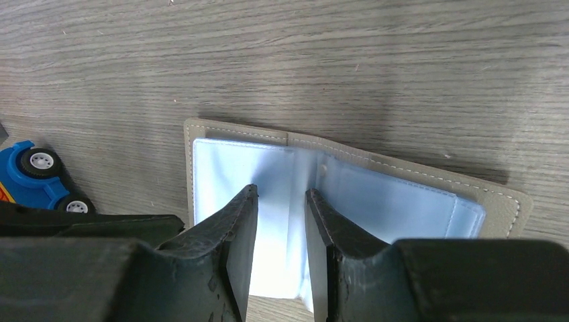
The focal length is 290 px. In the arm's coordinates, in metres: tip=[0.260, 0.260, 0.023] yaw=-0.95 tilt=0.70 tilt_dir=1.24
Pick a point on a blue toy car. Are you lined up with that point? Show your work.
Blue toy car: pixel (32, 188)
Where the gripper would land, going straight down: (280, 194)
Error right in the image ≈ -0.210 m
Error up in the image ≈ -0.031 m (as if seen from straight overhead; perspective puts the point's pixel above the landing spot)
Image right, in the arm's axes = (cos(yaw), sin(yaw)) = (cos(-0.95), sin(-0.95)) = (0.582, -0.813)
Image up, in the arm's axes = (-sin(yaw), cos(yaw)) = (0.813, 0.582)
Move = error right × image right + error up × image up = -0.210 × (0.582, -0.813) + (-0.031) × (0.813, 0.582) = (-0.147, 0.153) m
Target = tip + move = (0.260, 0.260) + (-0.147, 0.153) = (0.113, 0.413) m
Length of the move = √((-0.147)² + 0.153²) = 0.212 m
Lined up (within 0.02 m)? 0.212 ≥ 0.02, so no
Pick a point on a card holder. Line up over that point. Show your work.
Card holder: pixel (400, 208)
Where the gripper would land, going straight down: (280, 194)
Error right in the image ≈ 0.058 m
Error up in the image ≈ 0.004 m
Image right, in the arm's axes = (cos(yaw), sin(yaw)) = (cos(-0.95), sin(-0.95)) = (0.582, -0.813)
Image up, in the arm's axes = (-sin(yaw), cos(yaw)) = (0.813, 0.582)
Move = error right × image right + error up × image up = 0.058 × (0.582, -0.813) + 0.004 × (0.813, 0.582) = (0.037, -0.045) m
Target = tip + move = (0.260, 0.260) + (0.037, -0.045) = (0.297, 0.215) m
Length of the move = √(0.037² + (-0.045)²) = 0.058 m
Lined up already (within 0.02 m)? 0.058 ≥ 0.02, so no
